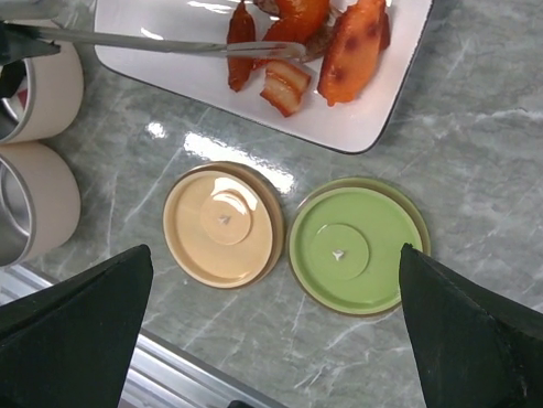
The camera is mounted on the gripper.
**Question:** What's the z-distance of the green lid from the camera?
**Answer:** approx. 13.5 in

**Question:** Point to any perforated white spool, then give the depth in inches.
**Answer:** can't see any perforated white spool

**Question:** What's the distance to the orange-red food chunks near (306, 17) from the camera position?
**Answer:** approx. 11.6 in

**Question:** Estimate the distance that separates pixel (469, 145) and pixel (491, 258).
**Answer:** approx. 3.5 in

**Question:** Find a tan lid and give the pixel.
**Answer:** (225, 224)

